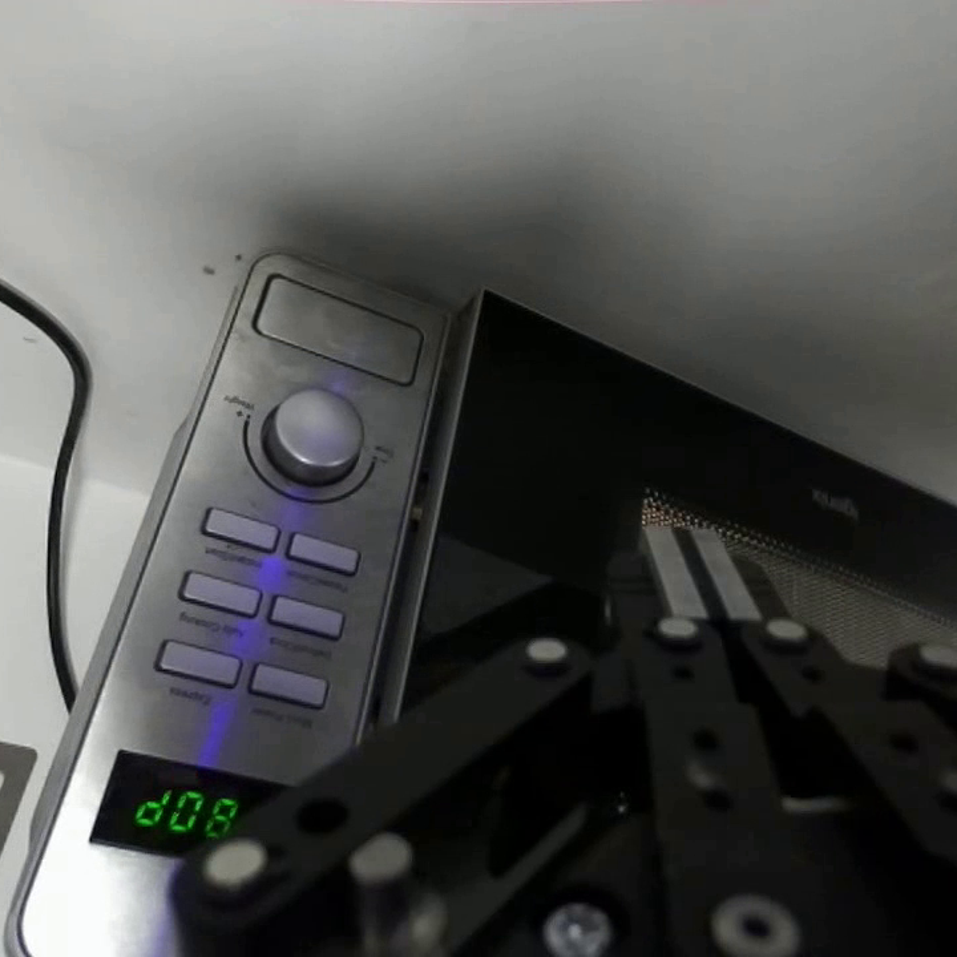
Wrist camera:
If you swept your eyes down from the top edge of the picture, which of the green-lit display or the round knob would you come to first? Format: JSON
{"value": "the round knob"}
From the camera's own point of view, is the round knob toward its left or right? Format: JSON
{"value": "left"}
